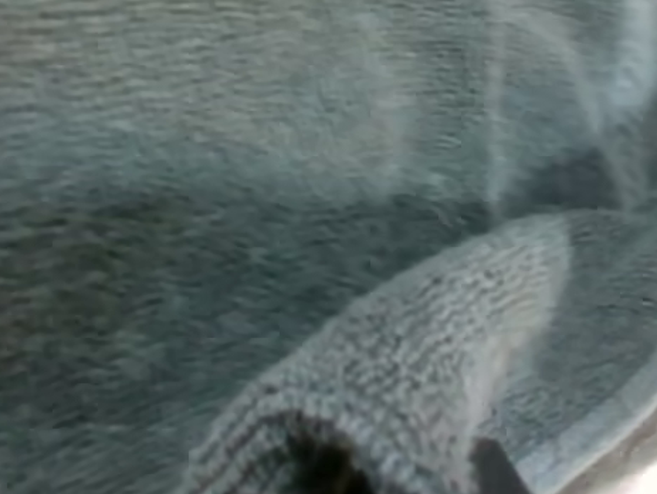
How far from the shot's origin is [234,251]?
116mm

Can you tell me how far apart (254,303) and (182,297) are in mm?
12

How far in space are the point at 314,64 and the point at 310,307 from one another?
1.39 inches

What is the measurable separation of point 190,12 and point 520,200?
0.281ft

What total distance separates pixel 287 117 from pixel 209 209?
0.018m

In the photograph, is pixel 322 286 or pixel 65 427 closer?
pixel 65 427

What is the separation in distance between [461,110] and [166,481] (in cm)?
7.9

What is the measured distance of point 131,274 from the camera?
105 mm

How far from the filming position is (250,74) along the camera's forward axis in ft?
0.371

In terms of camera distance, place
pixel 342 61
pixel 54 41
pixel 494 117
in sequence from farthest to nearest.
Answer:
pixel 494 117 → pixel 342 61 → pixel 54 41

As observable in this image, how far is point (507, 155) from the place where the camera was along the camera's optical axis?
16.4cm

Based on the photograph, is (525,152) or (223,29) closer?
(223,29)

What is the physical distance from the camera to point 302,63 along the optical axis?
12.0 centimetres

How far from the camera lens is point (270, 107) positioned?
11.6 centimetres

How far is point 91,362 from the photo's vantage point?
0.335 ft

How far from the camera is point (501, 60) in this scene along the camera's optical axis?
157 mm

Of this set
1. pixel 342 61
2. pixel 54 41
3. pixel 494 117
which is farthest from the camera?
pixel 494 117

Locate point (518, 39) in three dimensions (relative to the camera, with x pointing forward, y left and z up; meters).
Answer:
(0.160, -0.036, 0.039)

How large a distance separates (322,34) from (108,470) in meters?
0.064

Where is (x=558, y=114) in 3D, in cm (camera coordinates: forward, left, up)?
(17.6, -4.7, 2.7)

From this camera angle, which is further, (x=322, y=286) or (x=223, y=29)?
(x=322, y=286)

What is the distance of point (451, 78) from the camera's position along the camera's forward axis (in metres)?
0.146

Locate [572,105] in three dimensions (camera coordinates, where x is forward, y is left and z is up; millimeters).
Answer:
(180, -52, 30)
